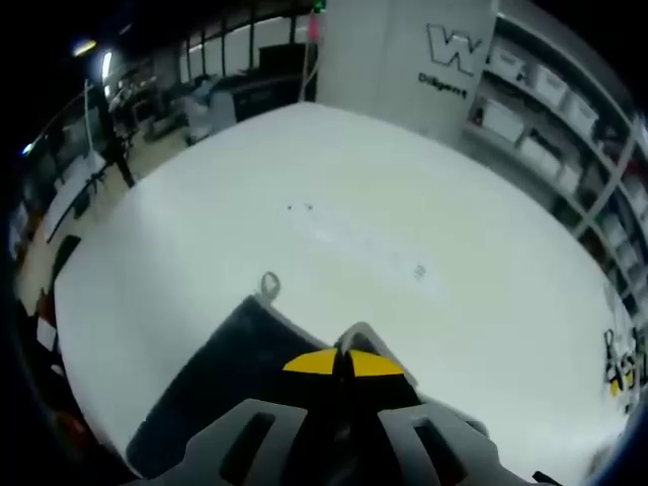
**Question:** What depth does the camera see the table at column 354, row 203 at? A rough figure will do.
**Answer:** 0.37 m

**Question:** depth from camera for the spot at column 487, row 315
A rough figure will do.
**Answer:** 0.26 m

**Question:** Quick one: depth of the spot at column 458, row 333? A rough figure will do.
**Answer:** 0.24 m

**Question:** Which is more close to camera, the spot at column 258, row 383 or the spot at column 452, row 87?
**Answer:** The spot at column 258, row 383

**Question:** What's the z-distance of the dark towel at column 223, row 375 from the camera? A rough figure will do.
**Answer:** 0.18 m

